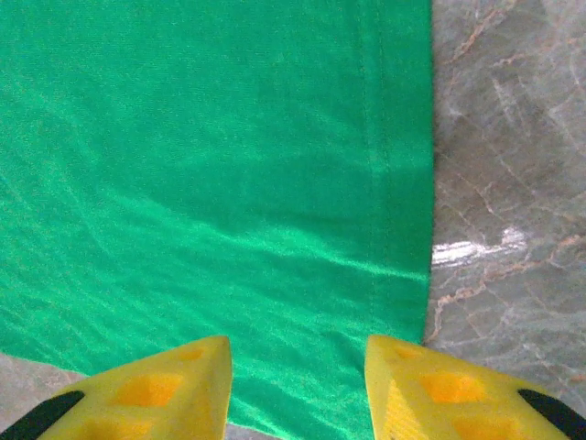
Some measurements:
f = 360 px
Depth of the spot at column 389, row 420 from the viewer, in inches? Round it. 3 in
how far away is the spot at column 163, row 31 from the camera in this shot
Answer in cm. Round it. 13 cm
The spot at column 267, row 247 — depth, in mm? 148 mm
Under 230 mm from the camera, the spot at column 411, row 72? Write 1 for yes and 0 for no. 1
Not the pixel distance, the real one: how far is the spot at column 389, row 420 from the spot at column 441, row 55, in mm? 93 mm
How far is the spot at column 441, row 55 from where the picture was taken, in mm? 99 mm
